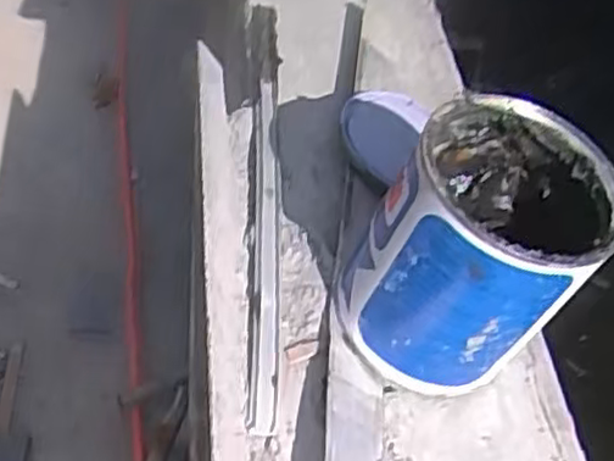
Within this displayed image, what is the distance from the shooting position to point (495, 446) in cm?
44.6

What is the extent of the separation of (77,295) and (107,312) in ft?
0.28

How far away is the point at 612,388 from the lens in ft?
5.39

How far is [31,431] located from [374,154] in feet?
4.05

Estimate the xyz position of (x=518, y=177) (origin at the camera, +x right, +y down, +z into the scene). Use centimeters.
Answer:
(10.8, -2.7, 44.6)

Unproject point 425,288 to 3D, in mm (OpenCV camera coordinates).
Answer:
(55, 27, 401)

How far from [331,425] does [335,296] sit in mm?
75

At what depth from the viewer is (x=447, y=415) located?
45.2cm

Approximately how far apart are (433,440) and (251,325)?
111 mm

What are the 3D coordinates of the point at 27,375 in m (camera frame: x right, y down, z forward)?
(-0.548, 0.284, 1.648)

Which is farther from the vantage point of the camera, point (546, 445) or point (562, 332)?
point (562, 332)

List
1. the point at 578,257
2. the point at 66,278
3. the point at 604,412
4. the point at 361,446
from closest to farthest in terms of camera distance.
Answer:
the point at 578,257 < the point at 361,446 < the point at 604,412 < the point at 66,278

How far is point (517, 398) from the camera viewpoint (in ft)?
1.52

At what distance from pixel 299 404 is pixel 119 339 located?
1323mm

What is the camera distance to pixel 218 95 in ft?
1.76

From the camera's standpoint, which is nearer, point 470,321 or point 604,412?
point 470,321

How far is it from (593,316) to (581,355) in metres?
0.09

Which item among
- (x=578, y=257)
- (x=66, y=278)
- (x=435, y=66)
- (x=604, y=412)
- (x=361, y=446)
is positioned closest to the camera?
(x=578, y=257)

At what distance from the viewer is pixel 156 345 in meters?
1.68

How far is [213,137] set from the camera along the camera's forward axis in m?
0.52

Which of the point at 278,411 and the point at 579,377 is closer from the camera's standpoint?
the point at 278,411

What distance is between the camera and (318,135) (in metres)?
0.58

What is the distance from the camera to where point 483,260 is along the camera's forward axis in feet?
1.22
